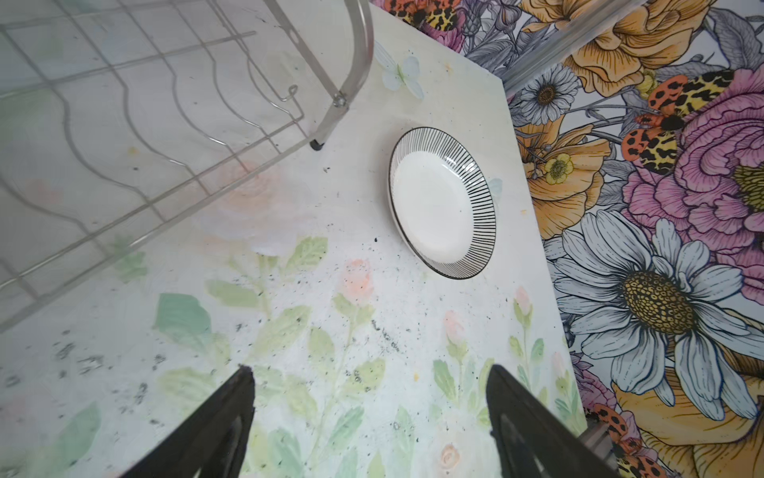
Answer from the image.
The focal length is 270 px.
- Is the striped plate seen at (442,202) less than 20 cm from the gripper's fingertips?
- No.
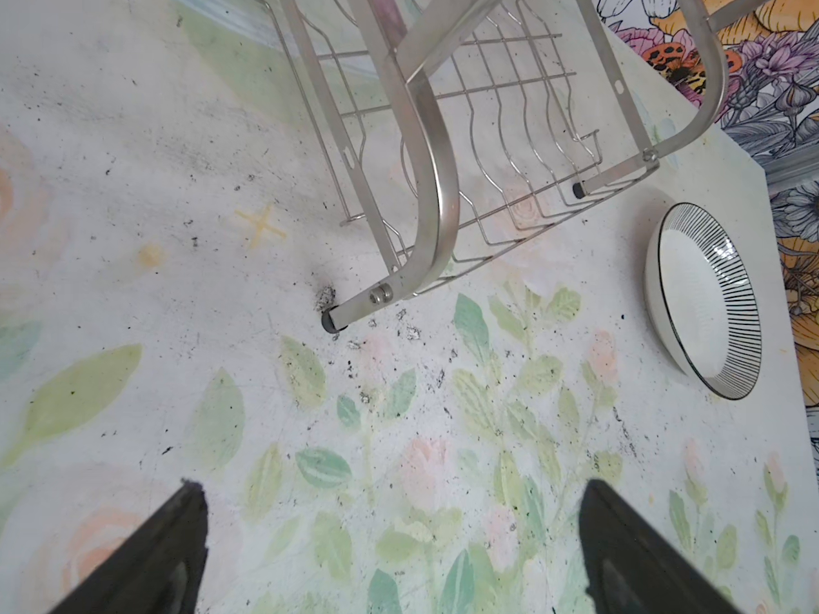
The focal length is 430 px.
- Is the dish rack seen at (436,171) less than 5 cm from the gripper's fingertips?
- No.
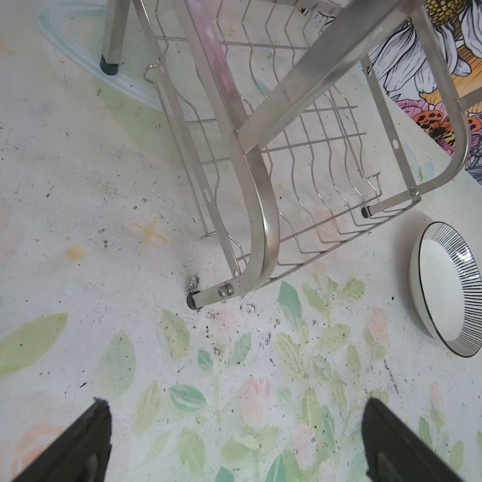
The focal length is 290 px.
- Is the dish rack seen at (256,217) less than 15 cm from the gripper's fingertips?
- Yes.
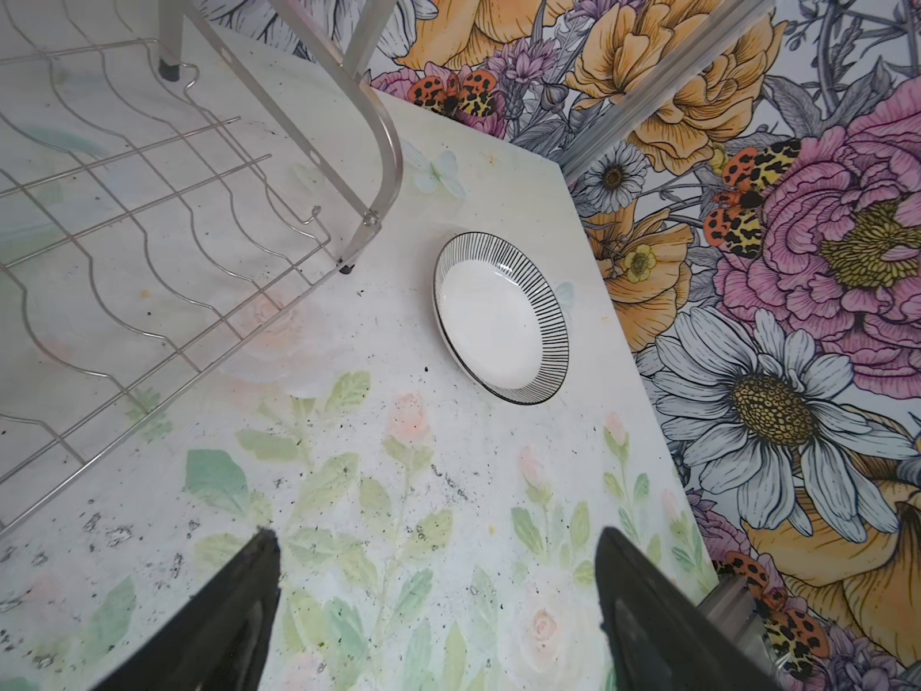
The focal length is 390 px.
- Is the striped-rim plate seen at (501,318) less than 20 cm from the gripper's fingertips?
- No.
